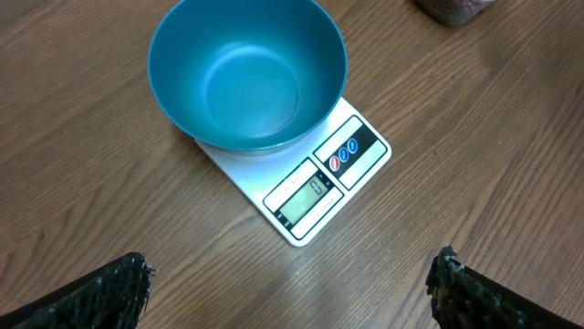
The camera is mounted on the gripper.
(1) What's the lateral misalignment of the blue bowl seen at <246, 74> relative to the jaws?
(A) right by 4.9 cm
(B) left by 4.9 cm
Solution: B
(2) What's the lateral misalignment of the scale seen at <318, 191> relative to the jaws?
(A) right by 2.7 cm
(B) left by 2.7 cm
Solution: A
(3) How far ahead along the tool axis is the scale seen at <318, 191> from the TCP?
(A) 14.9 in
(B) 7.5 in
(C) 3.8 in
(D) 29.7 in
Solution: B
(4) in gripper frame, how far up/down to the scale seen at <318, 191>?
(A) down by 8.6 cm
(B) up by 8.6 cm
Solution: A
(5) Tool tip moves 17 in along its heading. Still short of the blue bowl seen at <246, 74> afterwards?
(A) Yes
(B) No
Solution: B
